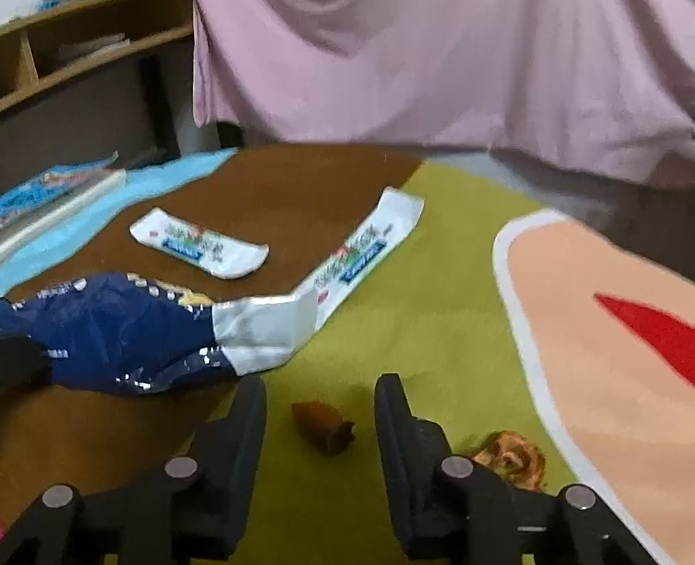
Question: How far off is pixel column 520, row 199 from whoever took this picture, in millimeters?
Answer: About 219 millimeters.

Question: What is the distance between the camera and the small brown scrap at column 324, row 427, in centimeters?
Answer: About 11.8 centimeters.

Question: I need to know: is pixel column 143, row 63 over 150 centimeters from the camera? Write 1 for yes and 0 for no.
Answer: 0

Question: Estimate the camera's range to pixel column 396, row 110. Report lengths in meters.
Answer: About 0.889 meters.

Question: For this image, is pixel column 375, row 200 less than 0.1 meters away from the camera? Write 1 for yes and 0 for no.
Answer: 0

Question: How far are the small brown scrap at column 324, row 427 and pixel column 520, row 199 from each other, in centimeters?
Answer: About 17.1 centimeters.

